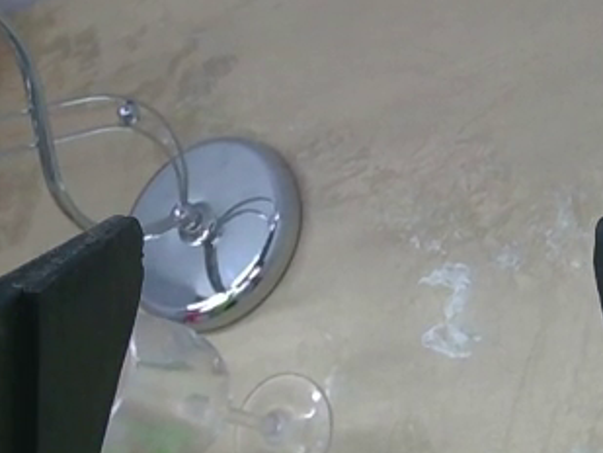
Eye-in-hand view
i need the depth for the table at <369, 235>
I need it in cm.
Approx. 51.9 cm

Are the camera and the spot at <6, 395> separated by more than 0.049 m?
Yes

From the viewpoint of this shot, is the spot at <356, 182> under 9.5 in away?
No

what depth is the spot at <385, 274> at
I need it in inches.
Approx. 19.8 in

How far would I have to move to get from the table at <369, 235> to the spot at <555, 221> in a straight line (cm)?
Approx. 12.5 cm

